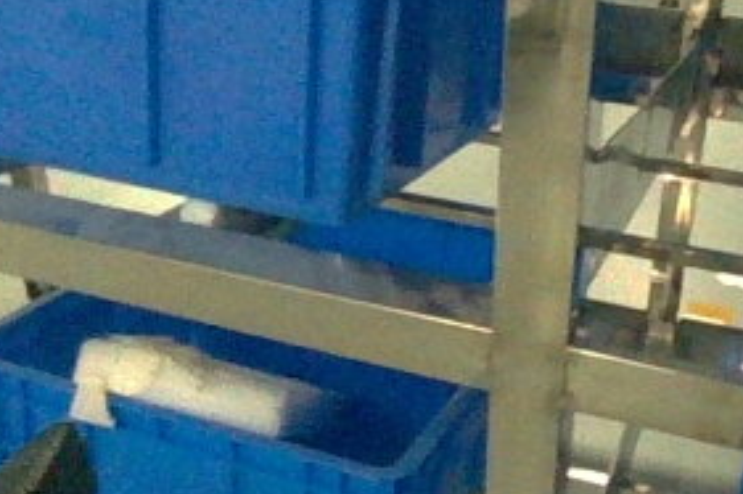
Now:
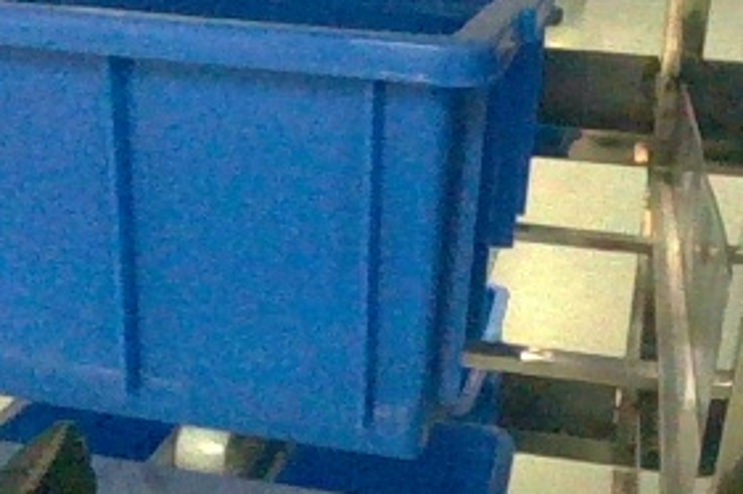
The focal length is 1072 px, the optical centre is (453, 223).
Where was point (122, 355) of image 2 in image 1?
[147, 140]
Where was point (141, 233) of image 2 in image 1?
[163, 50]
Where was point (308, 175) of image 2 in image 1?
[271, 8]
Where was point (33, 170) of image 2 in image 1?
[94, 1]
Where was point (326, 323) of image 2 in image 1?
[282, 119]
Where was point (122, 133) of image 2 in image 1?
out of view
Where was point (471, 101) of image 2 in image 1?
out of view
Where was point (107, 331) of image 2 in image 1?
[138, 122]
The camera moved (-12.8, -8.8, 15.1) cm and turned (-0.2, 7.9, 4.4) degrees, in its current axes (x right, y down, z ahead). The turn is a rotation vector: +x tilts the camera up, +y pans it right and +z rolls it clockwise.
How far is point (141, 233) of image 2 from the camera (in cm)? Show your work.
Match in image 1: (163, 50)
Lens distortion: small
With the camera's turn undone = (163, 50) rotated by (0.2, -7.9, -4.4) degrees = (-16, 67)
Disparity in y = 67 - 233 = -166 px
Pixels from centre = 67 - 223 = -156 px
Depth = (focal length * move down - pixels from centre * move ahead) / disparity = (1072 * (-8.8) - (-156) * 15.1) / (-166) = (-9433.6 - (-2355.6)) / (-166) = -7078 / (-166) = 42.6 cm
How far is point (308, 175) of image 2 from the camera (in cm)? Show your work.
Match in image 1: (271, 8)
Lens distortion: small
With the camera's turn undone = (271, 8) rotated by (0.2, -7.9, -4.4) degrees = (97, 17)
Disparity in x = 97 - 308 = -211 px
Pixels from centre = 97 - 453 = -356 px
Depth = (focal length * move right - pixels from centre * move ahead) / disparity = (1072 * (-12.8) - (-356) * 15.1) / (-211) = (-13721.6 - (-5375.6)) / (-211) = -8346 / (-211) = 39.6 cm
